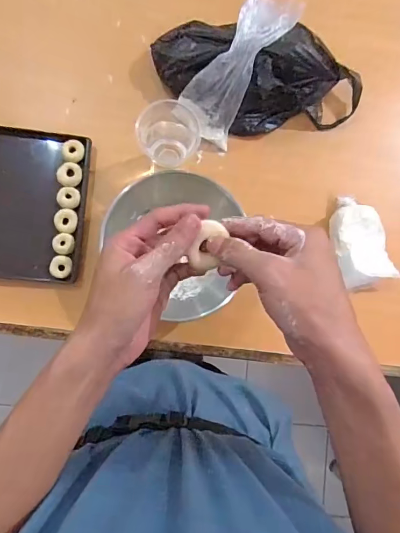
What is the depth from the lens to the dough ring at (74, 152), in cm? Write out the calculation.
Opposite edges: (74, 139), (74, 163)
Real size parallel to the image plane: about 4.0 cm
Apparent size = 163 - 139 = 24 px
Focal length: about 410 px
Depth = focal length * real size / apparent size = 410 * 4.0 / 24 = 68.3 cm
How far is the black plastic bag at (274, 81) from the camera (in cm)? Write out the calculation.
Opposite edges: (158, 76), (361, 78)
Real size parallel to the image plane: about 32.0 cm
Apparent size = sqrt((361 - 158)^2 + (78 - 76)^2) = 203 px
Depth = focal length * real size / apparent size = 410 * 32.0 / 203 = 64.6 cm
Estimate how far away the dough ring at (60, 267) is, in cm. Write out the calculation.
Opposite edges: (60, 255), (60, 279)
Real size parallel to the image plane: about 3.9 cm
Apparent size = 279 - 255 = 24 px
Depth = focal length * real size / apparent size = 410 * 3.9 / 24 = 66.6 cm
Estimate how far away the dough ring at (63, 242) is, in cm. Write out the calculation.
Opposite edges: (51, 244), (74, 244)
Real size parallel to the image plane: about 3.7 cm
Apparent size = 74 - 51 = 23 px
Depth = focal length * real size / apparent size = 410 * 3.7 / 23 = 66.0 cm
